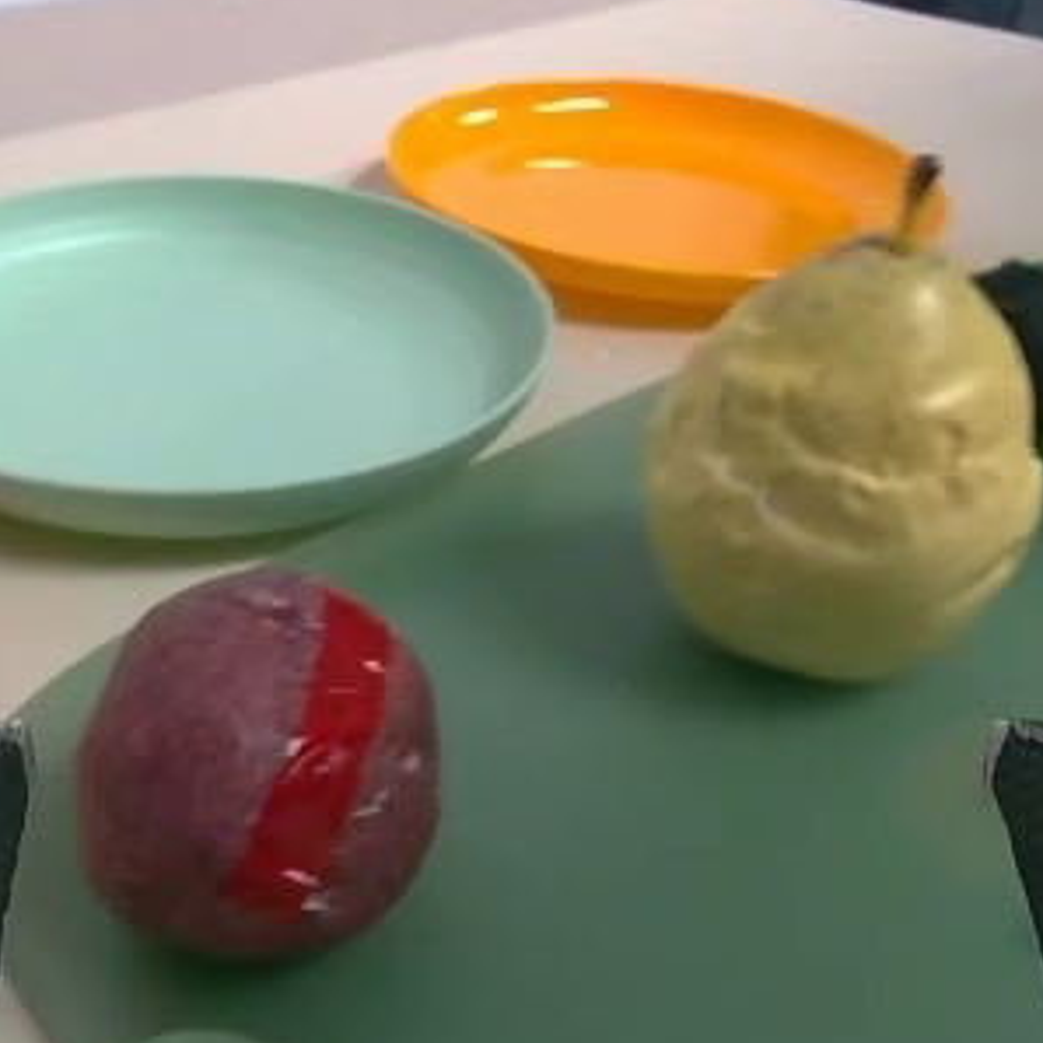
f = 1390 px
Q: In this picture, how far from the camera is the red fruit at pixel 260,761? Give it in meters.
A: 0.19 meters
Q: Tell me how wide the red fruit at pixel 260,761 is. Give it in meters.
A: 0.05 meters
